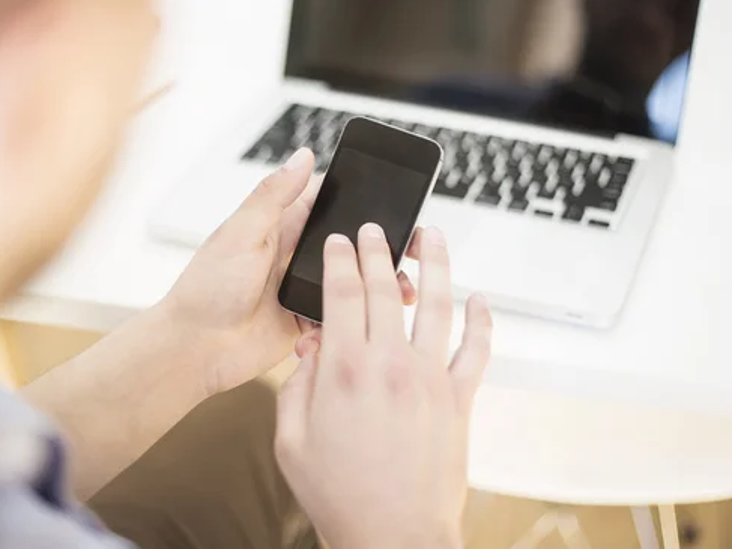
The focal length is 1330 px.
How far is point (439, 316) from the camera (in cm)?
70.0
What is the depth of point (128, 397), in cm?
79.0
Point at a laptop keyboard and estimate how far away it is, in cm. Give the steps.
Position in the image: (478, 166)
Endpoints: (271, 130), (623, 193)
Size in the image = √((623 - 271)² + (193 - 130)²) = 358 px
Physical size ≈ 22.9 cm
Depth = focal length · physical size / size in the image = 1330 · 22.9 / 358 = 85.1 cm
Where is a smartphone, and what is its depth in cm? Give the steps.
Position in the image: (362, 199)
Endpoints: (284, 307), (414, 134)
Size in the image = √((414 - 284)² + (307 - 134)²) = 216 px
Physical size ≈ 12.5 cm
Depth = focal length · physical size / size in the image = 1330 · 12.5 / 216 = 77.0 cm
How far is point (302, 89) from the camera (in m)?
0.937
